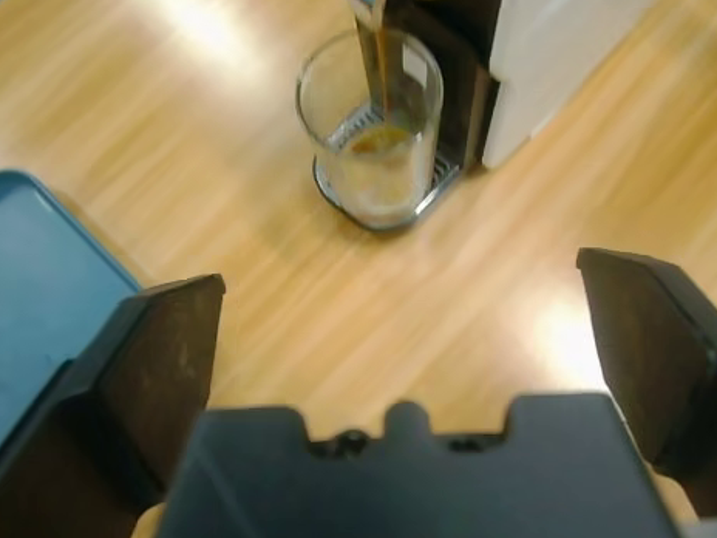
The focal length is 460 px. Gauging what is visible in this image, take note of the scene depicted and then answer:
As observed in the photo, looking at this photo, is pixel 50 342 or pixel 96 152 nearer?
pixel 50 342

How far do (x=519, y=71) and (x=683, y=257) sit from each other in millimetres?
176

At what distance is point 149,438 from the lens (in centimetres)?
8.7

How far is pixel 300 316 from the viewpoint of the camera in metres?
0.312

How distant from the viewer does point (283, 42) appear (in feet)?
1.258

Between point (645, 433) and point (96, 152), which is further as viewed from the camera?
point (96, 152)

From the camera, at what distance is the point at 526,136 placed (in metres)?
0.328

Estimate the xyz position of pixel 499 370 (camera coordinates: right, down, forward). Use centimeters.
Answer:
(9.1, 6.5, 28.6)

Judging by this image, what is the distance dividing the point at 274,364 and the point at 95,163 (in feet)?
0.680

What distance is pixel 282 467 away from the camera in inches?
2.05

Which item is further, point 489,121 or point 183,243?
point 183,243

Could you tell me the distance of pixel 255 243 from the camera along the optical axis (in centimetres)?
33.2

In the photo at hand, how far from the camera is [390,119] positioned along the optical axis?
315 mm

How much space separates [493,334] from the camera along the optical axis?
0.964ft

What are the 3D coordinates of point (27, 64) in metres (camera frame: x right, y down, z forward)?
(-0.265, -0.163, 0.401)

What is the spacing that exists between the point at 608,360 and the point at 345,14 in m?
0.368

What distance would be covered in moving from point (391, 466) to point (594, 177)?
1.080 feet
